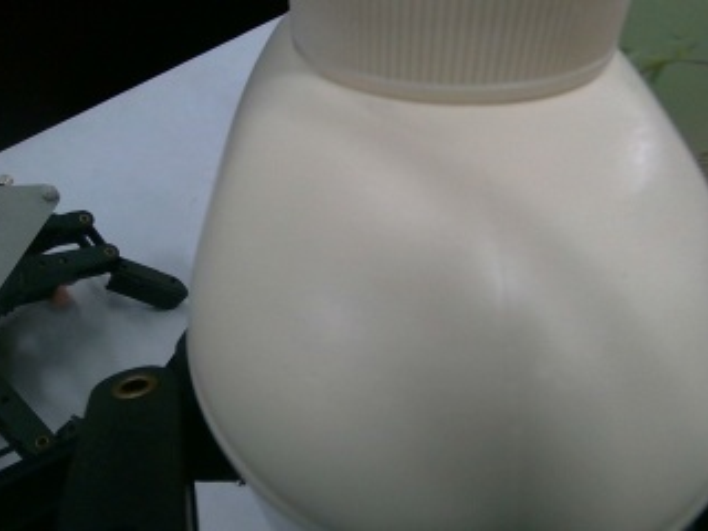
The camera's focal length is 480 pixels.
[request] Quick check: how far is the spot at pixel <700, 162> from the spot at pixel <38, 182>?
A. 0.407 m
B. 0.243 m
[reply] A
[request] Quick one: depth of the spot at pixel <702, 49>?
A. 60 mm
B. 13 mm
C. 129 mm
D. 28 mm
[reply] C
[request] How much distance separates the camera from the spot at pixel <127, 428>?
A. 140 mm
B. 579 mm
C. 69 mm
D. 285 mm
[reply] C
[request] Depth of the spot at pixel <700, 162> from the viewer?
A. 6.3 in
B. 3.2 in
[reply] A
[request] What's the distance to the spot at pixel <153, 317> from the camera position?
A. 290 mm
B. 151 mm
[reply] A
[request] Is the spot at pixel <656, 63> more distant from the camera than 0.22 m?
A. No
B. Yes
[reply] A
